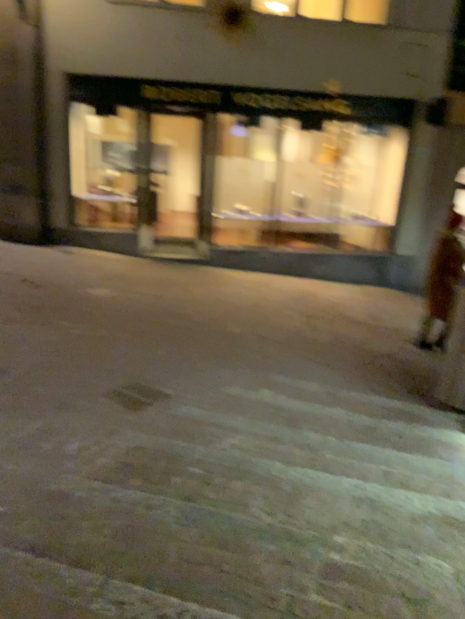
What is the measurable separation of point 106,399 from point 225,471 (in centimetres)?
126

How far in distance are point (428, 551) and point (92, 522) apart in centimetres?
145

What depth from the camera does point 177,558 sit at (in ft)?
6.72

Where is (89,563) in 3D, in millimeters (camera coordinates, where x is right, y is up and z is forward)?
(-534, -983, 1959)

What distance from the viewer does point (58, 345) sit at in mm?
4543

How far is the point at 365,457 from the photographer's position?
10.7 ft

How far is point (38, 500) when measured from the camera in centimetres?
237

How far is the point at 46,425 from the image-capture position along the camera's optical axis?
317 centimetres

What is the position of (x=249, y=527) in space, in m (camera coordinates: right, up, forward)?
(0.08, -0.99, 2.30)

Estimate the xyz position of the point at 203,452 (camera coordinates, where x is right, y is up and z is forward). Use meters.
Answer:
(-0.17, -0.88, 3.06)

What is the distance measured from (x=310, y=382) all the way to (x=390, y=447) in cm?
139

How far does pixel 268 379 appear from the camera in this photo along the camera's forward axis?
15.4 feet

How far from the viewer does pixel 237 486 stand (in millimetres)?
2672

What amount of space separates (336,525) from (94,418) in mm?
1705

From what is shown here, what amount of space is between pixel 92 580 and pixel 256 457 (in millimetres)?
1367

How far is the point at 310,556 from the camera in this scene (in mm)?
2127

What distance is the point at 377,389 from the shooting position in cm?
492
